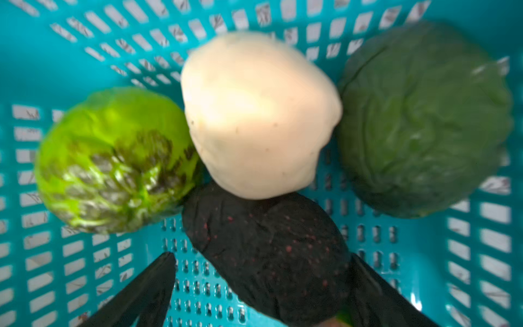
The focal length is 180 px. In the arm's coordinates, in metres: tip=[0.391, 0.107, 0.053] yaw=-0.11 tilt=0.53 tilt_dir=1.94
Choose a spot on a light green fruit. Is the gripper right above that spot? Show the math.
Light green fruit: pixel (118, 165)
Spot straight below the gripper: (257, 263)
Offset right in the image: about -0.054 m
Offset up in the image: about 0.048 m
Image right, in the arm's axes = (cos(yaw), sin(yaw)) = (cos(-0.11), sin(-0.11)) = (0.994, -0.110)
Image up, in the arm's axes = (-sin(yaw), cos(yaw)) = (0.110, 0.994)
Move = offset right * image right + offset up * image up = -0.054 * (0.994, -0.110) + 0.048 * (0.110, 0.994) = (-0.048, 0.054) m
New position = tip + move = (0.391, 0.107) + (-0.048, 0.054) = (0.343, 0.161) m
Distance to move = sqrt((-0.048)^2 + 0.054^2) = 0.072 m
Lined up (within 0.02 m)? 0.072 >= 0.02, so no
